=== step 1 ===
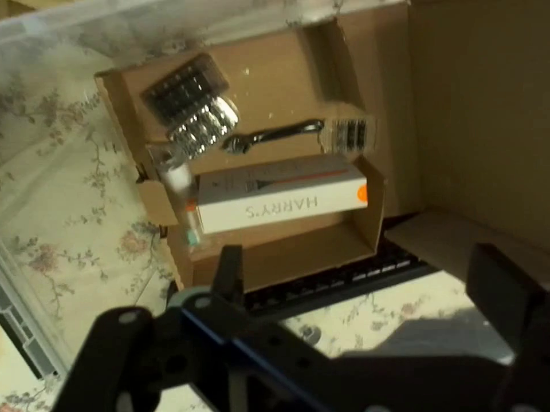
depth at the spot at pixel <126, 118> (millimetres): 456
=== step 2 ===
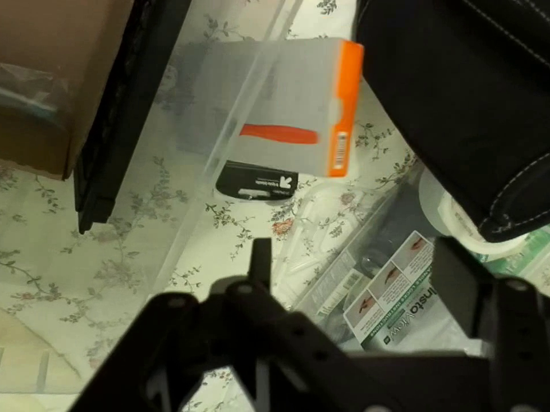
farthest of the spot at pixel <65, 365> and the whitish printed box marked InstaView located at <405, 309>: spot at pixel <65, 365>
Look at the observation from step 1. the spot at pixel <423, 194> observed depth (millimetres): 600
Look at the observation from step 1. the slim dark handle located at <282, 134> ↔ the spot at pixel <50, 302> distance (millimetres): 396
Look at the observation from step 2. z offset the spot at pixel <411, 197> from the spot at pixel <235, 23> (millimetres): 176
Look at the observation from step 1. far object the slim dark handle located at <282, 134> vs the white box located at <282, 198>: slim dark handle
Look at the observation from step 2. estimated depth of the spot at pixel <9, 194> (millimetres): 470
